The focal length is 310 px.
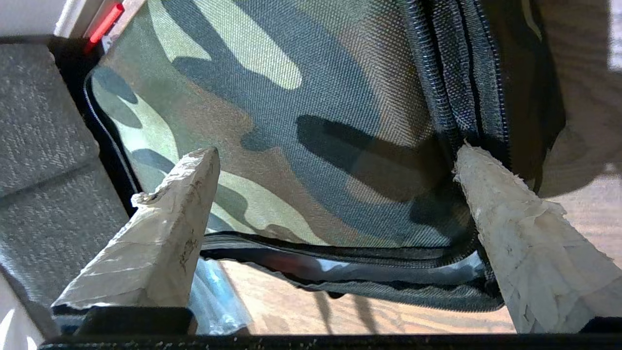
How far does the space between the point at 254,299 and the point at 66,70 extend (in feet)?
2.050

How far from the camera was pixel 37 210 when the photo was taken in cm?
57.5

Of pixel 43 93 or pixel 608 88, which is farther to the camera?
pixel 43 93

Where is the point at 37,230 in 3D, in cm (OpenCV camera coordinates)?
(-51.5, 10.0, 57.4)

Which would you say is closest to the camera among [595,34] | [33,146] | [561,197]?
[595,34]

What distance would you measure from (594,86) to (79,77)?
2.785 feet

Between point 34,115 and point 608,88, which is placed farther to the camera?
point 34,115

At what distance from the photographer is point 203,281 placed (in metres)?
0.705

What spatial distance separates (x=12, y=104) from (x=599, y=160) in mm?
823

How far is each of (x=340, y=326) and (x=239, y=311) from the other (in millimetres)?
317

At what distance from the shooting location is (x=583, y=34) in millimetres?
207

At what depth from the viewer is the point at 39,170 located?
0.564 meters

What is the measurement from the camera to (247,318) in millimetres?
715

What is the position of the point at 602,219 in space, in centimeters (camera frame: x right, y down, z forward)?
(22.6, 3.4, 23.8)

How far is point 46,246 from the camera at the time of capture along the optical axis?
58.2cm

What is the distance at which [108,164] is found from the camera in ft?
2.233

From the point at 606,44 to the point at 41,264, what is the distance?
835mm

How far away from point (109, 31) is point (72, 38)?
96mm

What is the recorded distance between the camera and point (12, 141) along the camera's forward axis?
1.775 feet

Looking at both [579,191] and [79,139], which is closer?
[579,191]

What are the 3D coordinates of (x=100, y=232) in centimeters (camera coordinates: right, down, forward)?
(-44.7, 11.7, 64.7)

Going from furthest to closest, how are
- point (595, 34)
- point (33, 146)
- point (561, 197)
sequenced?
point (33, 146) → point (561, 197) → point (595, 34)

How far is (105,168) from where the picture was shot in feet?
2.202
